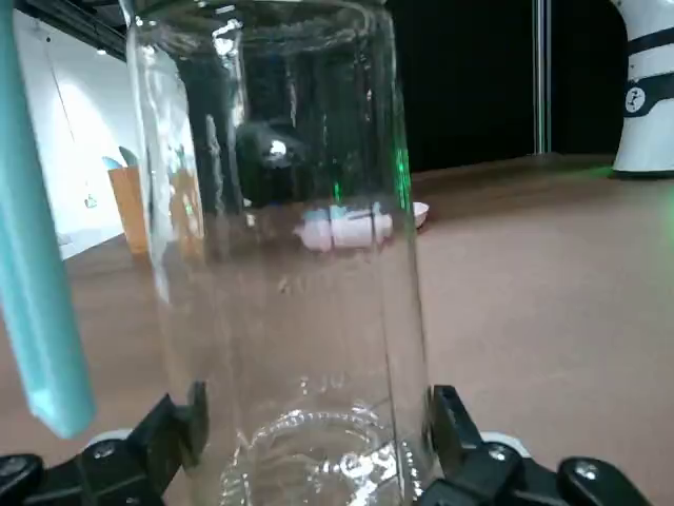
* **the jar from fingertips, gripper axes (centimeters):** left 1, up 8 and back 5
